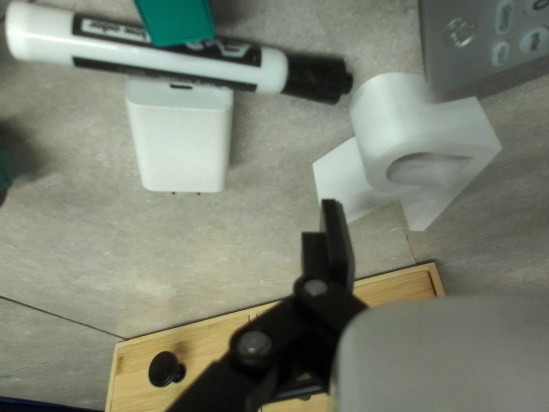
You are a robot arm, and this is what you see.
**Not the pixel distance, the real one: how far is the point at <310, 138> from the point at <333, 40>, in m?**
About 0.054 meters

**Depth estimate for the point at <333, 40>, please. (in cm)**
About 16.3 centimeters

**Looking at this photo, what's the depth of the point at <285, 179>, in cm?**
About 23.3 centimeters

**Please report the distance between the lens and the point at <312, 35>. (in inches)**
About 6.3 inches

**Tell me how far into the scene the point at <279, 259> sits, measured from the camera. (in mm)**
About 314 millimeters

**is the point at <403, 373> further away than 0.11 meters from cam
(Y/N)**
N

